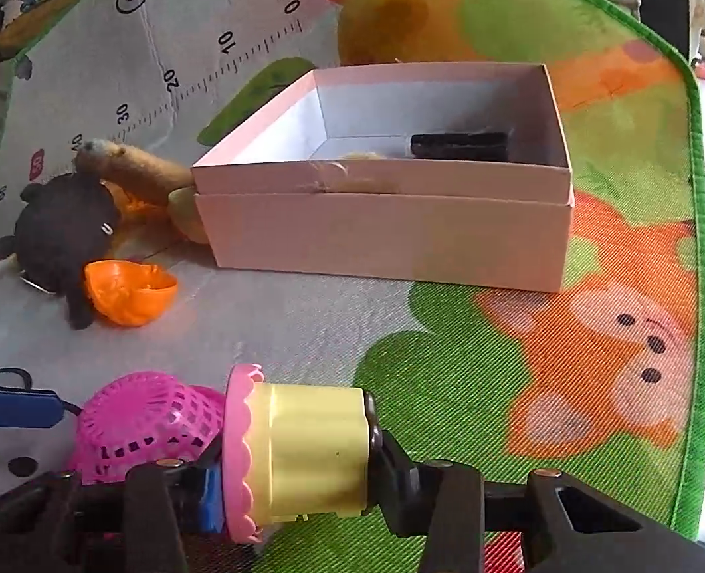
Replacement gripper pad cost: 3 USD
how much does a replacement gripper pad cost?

3 USD

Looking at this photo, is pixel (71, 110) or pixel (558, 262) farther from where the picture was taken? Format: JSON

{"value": "pixel (71, 110)"}

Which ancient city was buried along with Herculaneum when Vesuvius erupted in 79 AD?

Pompeii was buried along with Herculaneum in that eruption.

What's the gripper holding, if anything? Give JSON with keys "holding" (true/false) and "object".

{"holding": true, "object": "yellow plastic toy piece with a pink scalloped rim"}

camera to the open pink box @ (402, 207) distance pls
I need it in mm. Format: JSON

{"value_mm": 226}

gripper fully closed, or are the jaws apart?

Jaws apart, partly open

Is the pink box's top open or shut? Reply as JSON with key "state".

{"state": "open"}

